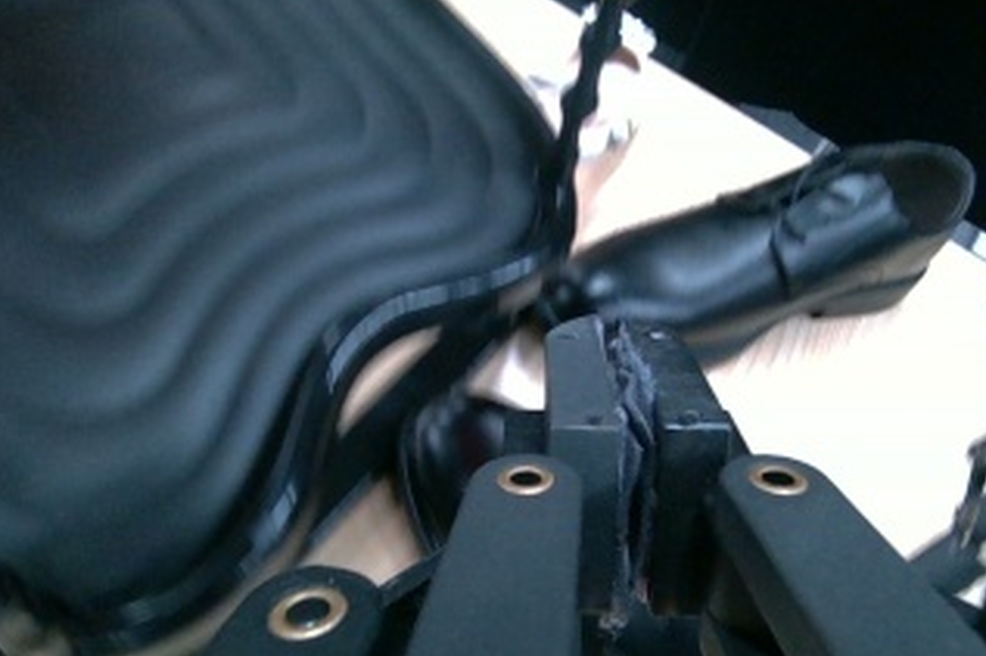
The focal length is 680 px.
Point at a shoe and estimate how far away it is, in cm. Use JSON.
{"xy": [813, 247], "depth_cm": 36.4}
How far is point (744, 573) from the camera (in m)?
0.066
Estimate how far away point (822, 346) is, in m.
0.438
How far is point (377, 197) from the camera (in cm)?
28.8
